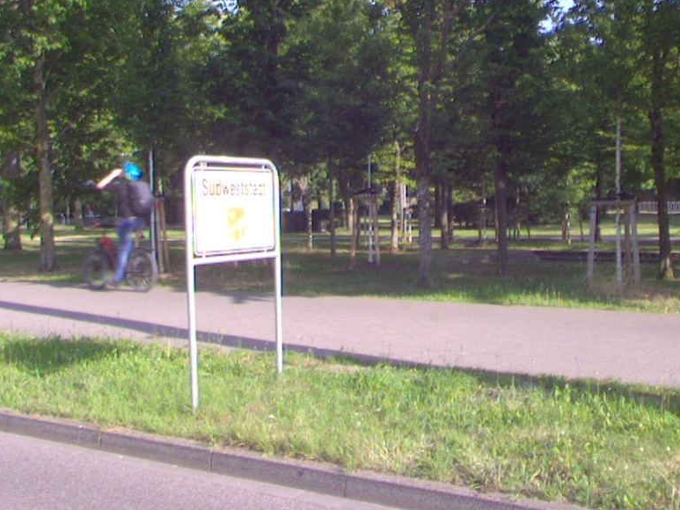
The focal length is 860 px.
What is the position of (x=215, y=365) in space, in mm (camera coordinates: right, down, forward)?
(-1082, 920, 7621)

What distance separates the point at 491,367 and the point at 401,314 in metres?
3.07

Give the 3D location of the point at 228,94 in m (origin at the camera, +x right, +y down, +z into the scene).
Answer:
(-1.79, -2.49, 13.94)

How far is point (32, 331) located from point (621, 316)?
21.6 feet

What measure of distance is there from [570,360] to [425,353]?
1.34 meters

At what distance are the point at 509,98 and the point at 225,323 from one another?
809 cm

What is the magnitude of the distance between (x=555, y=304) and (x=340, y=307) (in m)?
2.67

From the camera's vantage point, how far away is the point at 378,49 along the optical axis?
1167 centimetres

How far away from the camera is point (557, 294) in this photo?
36.4ft

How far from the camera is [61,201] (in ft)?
69.2

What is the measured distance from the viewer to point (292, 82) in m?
13.9

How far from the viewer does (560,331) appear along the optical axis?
8.73m

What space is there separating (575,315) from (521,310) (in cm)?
68

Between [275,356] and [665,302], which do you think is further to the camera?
[665,302]

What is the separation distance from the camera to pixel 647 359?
7.27 meters

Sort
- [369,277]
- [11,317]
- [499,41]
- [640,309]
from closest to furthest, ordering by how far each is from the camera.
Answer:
1. [640,309]
2. [11,317]
3. [369,277]
4. [499,41]

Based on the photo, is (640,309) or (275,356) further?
(640,309)

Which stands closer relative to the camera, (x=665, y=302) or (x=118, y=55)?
(x=665, y=302)

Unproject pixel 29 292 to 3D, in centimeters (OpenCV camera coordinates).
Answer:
(-486, 56, 1382)

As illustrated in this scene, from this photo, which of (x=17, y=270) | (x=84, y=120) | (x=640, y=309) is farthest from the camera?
(x=84, y=120)

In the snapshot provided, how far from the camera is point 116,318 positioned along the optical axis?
34.7ft

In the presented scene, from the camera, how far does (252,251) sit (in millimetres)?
6654

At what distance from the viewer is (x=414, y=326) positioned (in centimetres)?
928
